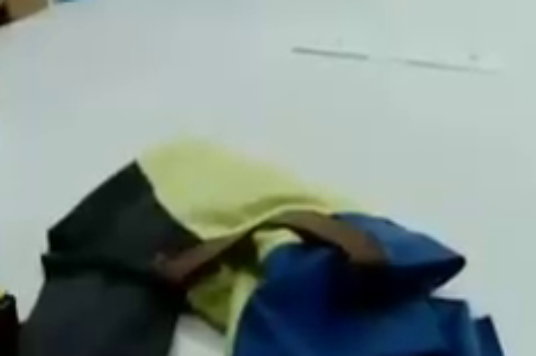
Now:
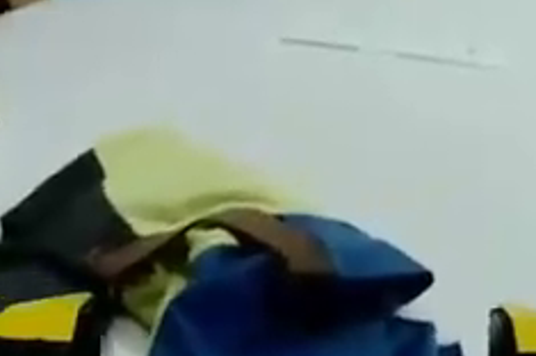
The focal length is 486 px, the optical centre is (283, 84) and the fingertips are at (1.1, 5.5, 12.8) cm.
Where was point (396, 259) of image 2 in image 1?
[433, 248]
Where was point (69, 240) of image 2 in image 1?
[128, 248]
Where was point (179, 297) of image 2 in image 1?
[258, 292]
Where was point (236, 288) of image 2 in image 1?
[308, 280]
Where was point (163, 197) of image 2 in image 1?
[219, 203]
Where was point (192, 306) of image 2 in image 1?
[272, 298]
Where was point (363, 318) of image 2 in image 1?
[411, 298]
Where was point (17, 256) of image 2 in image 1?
[73, 266]
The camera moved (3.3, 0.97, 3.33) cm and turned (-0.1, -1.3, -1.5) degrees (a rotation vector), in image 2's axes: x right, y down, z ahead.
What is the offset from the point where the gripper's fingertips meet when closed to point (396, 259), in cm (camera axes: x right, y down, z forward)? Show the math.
In image 1: (433, 248)
Lens distortion: too large to triangulate
Depth ≈ 21.0 cm
Right of the camera ≈ 5.2 cm
Down from the camera ≈ 8.1 cm
From the fingertips = (right, down, depth) - fingertips = (5.2, 8.1, 21.0) - (1.1, 5.5, 12.8) = (4.1, 2.6, 8.2) cm
Between the fingers? no
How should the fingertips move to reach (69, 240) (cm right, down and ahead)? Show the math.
In image 1: (128, 248)
Lens distortion: too large to triangulate
Depth ≈ 26.4 cm
Right of the camera ≈ -13.0 cm
Down from the camera ≈ 9.5 cm
From the fingertips = (right, down, depth) - fingertips = (-13.0, 9.5, 26.4) - (1.1, 5.5, 12.8) = (-14.1, 4.0, 13.6) cm
Between the fingers? no
